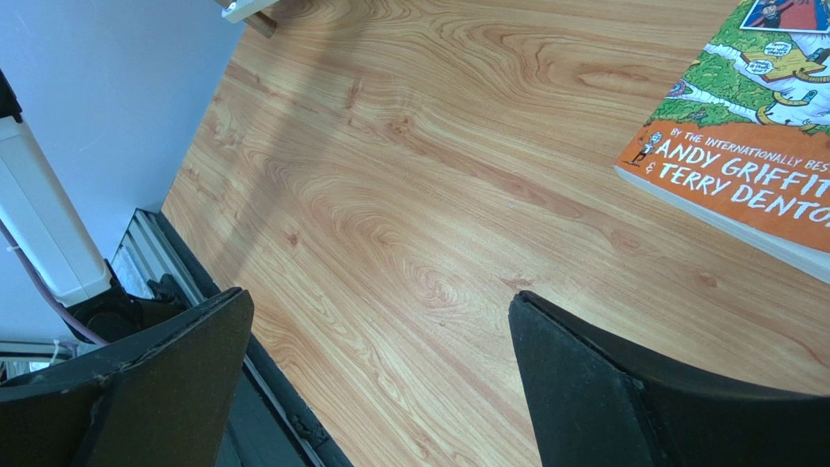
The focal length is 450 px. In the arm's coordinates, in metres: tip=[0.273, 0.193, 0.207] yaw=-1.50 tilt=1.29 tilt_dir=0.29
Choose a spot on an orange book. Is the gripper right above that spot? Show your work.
Orange book: pixel (726, 154)
Spot straight below the gripper: (560, 349)
Gap right in the picture ~ 0.109 m
Gap up in the picture ~ 0.090 m
Picture right, in the arm's axes = (cos(yaw), sin(yaw)) = (cos(-1.50), sin(-1.50)) = (0.071, -0.997)
Picture up, in the arm's axes = (-sin(yaw), cos(yaw)) = (0.997, 0.071)
Move = gap right * picture right + gap up * picture up = 0.109 * (0.071, -0.997) + 0.090 * (0.997, 0.071) = (0.097, -0.102) m
Goal = tip + move = (0.273, 0.193) + (0.097, -0.102) = (0.370, 0.091) m
Distance to move = sqrt(0.097**2 + (-0.102)**2) = 0.141 m
Lined up (within 0.02 m)? 0.141 >= 0.02, so no
